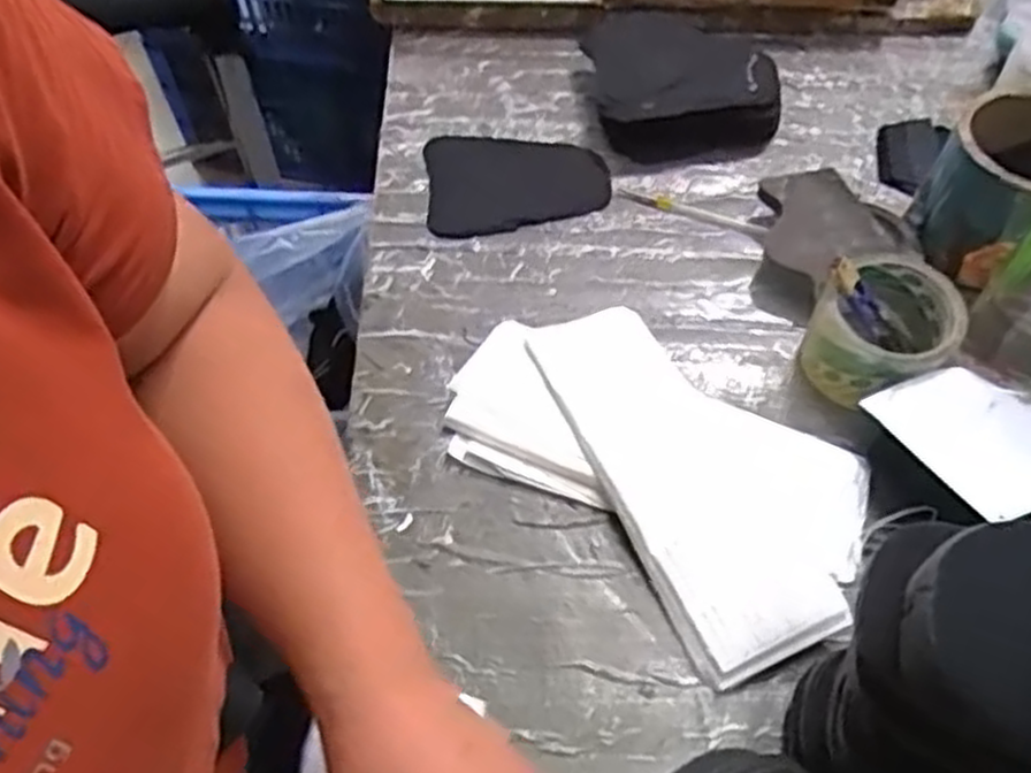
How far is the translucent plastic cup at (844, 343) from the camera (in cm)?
60.7
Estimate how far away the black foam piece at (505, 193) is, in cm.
72.8
